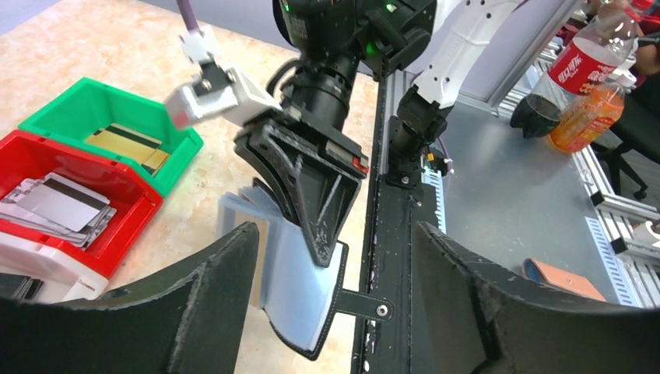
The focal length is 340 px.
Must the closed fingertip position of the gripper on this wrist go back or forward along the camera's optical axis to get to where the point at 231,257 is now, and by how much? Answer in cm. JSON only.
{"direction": "back", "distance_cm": 3.7}

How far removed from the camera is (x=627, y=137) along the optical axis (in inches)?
76.27

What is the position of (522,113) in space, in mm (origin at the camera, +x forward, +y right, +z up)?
(821, 460, 181)

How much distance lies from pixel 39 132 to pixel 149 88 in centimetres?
23.6

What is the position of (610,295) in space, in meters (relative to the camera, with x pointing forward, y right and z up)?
(0.601, 0.498, -0.196)

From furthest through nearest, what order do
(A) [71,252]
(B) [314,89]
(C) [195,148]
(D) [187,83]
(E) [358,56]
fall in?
(C) [195,148]
(A) [71,252]
(E) [358,56]
(B) [314,89]
(D) [187,83]

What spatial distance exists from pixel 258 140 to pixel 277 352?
0.938 feet

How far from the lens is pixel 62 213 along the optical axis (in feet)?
1.350

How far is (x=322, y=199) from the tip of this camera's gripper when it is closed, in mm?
135

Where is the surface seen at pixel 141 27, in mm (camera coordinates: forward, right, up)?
(713, -417, 341)

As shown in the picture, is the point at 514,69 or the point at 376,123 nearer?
the point at 376,123

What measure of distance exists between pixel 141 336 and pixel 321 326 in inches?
9.29

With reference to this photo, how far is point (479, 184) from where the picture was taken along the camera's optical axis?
69.2 cm

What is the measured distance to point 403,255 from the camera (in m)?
0.536

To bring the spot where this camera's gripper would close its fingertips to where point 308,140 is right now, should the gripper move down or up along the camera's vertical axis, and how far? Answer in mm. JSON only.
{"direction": "up", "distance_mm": 56}

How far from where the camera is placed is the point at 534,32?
75.9 cm

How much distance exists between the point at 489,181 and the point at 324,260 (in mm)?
544

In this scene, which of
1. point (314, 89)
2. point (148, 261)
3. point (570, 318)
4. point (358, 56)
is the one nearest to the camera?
point (570, 318)

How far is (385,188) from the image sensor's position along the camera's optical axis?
0.617m

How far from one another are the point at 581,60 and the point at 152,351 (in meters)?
0.871

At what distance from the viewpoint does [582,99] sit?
769mm

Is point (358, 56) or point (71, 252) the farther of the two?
point (71, 252)

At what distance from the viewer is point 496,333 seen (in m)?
0.073

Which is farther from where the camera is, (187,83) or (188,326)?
(187,83)

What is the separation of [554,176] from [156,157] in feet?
2.721

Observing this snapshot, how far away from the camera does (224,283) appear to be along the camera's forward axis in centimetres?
10.5

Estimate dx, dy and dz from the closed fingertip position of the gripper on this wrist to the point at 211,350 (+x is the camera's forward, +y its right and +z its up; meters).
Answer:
(-0.054, -0.035, -0.027)
